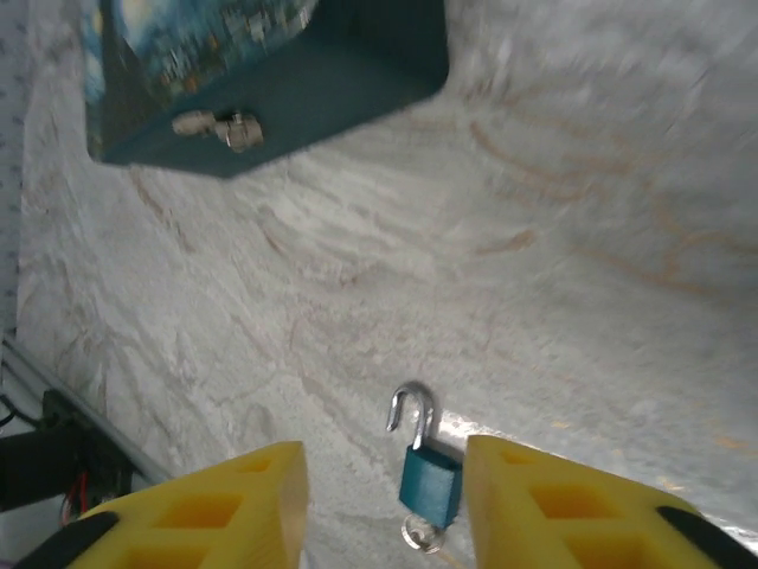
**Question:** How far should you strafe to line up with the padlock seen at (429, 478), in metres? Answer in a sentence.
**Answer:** Relative to the jaws, the side-to-side position of the padlock seen at (429, 478) is 0.018 metres right.

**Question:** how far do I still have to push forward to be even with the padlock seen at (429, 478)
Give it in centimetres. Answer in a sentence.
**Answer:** The approach depth from the fingertips to the padlock seen at (429, 478) is about 6.3 centimetres.

